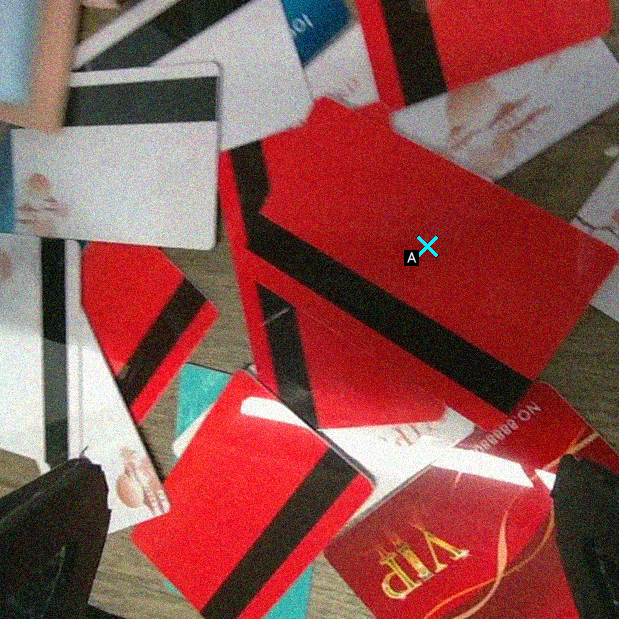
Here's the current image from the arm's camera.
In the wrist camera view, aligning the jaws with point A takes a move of 0.025 m right and 0.031 m up.
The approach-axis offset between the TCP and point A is 0.053 m.
